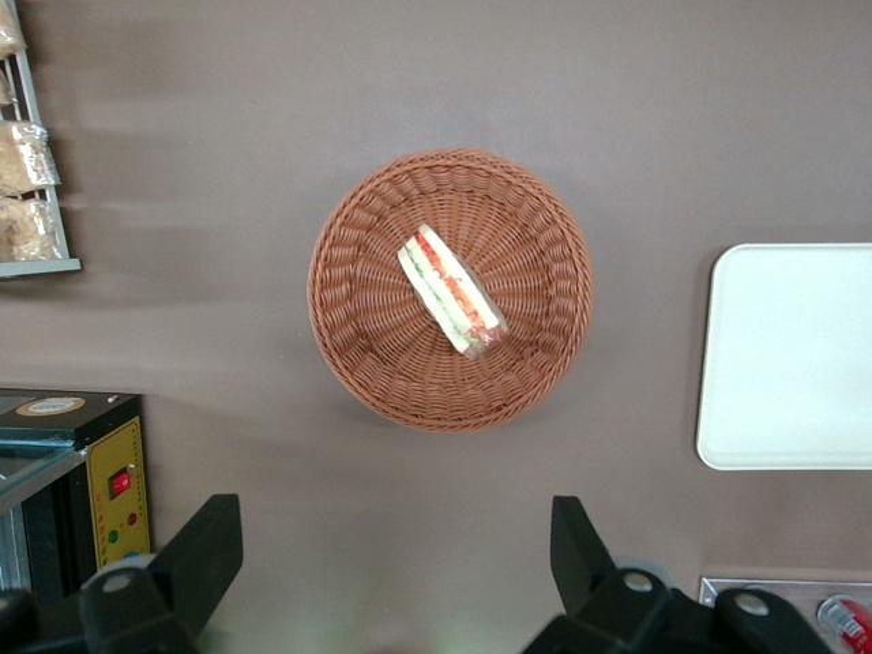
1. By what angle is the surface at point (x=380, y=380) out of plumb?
38 degrees.
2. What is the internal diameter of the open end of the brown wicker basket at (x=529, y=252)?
27.5 centimetres.
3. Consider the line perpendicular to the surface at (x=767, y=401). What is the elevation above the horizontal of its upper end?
89 degrees.
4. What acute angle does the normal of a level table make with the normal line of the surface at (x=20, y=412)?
88 degrees.
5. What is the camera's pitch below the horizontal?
80 degrees.
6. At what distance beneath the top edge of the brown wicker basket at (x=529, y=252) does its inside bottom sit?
4.4 centimetres.
